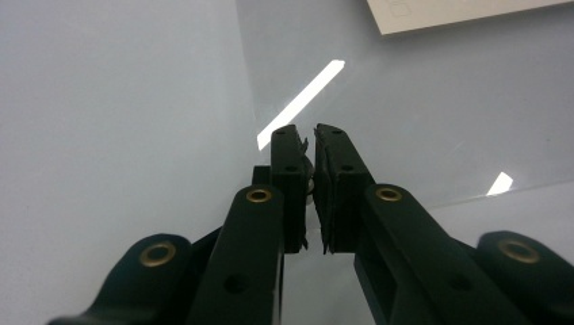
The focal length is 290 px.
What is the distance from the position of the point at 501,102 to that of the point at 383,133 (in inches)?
2.37

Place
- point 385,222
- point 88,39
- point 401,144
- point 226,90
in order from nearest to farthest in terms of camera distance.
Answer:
point 385,222 → point 401,144 → point 226,90 → point 88,39

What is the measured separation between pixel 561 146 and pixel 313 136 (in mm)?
109

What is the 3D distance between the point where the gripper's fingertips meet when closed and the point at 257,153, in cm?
3.8

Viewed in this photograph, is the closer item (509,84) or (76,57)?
(509,84)

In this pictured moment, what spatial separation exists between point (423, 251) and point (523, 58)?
152 mm

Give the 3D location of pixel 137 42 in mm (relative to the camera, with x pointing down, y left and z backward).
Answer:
(-75, 94, -183)

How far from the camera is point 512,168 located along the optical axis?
0.126 meters

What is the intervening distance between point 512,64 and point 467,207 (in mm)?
86

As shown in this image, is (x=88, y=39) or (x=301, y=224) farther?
(x=88, y=39)

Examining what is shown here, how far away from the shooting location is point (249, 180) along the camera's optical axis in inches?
5.30

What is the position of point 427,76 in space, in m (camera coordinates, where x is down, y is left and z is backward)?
(-0.045, -0.072, -0.152)

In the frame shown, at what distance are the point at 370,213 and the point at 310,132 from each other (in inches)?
2.87

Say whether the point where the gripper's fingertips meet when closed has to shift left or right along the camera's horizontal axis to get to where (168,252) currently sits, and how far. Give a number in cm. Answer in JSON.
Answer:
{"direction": "left", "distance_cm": 2.9}

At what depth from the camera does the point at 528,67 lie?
0.488ft

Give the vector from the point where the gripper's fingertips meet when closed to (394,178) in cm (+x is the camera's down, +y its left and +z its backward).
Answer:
(1.1, -4.3, -2.1)

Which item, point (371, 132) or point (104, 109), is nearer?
point (371, 132)

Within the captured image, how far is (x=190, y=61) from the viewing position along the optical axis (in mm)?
171

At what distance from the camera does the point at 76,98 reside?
166mm

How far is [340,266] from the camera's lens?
115mm

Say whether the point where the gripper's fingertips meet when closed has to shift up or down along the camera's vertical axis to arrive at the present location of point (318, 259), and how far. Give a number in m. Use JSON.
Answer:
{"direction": "down", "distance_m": 0.043}

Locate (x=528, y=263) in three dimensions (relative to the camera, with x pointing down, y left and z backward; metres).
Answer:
(0.020, -0.047, -0.057)

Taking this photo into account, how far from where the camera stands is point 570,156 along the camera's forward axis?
127 mm

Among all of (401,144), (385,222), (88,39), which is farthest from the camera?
(88,39)

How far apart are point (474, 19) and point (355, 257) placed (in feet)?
0.527

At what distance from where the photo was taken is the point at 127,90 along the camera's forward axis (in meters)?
0.166

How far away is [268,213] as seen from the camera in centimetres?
7.0
